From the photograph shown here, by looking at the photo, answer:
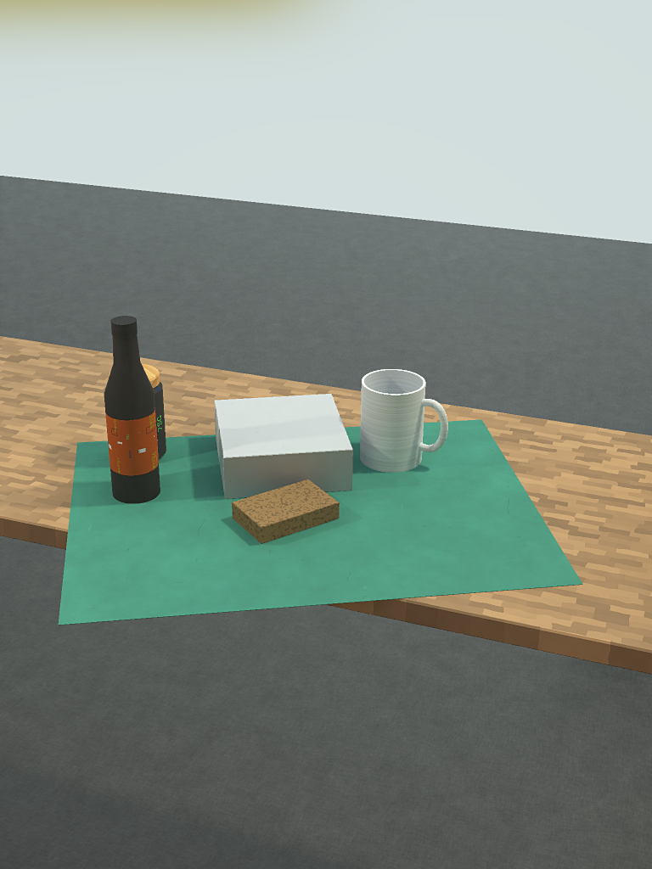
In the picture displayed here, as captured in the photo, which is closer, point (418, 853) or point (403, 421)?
point (403, 421)

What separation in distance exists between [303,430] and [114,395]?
0.831ft

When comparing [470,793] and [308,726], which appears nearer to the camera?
[470,793]

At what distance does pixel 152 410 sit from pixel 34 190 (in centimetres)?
539.8

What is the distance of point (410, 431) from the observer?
148.3 centimetres

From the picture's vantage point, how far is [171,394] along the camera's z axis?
1.72 meters

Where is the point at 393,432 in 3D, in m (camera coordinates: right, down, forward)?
(0.087, -0.003, 1.476)

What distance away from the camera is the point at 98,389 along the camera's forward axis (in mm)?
1730

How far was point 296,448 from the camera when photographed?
143.2 centimetres

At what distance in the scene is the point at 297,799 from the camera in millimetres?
2267

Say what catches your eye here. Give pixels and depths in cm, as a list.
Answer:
- bottle [131,419]: 137.2 cm
- mug [396,420]: 146.9 cm

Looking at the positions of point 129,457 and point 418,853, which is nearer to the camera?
point 129,457

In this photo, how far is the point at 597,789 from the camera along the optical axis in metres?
2.30

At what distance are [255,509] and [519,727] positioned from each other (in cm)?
131.8

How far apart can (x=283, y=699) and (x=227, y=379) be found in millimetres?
1022

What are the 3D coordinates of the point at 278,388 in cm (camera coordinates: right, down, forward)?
(-7.3, -7.0, 174.1)

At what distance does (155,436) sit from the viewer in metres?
1.41

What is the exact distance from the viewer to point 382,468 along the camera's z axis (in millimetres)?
1502
